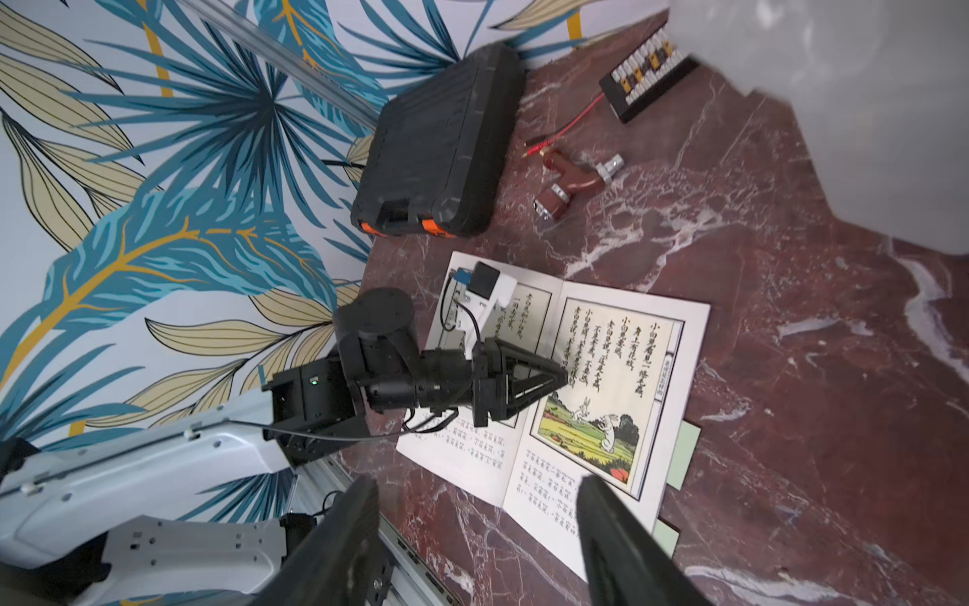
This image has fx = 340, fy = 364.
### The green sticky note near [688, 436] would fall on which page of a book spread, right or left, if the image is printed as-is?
right

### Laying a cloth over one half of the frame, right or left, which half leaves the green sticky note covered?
right

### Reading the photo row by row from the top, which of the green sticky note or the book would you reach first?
the book

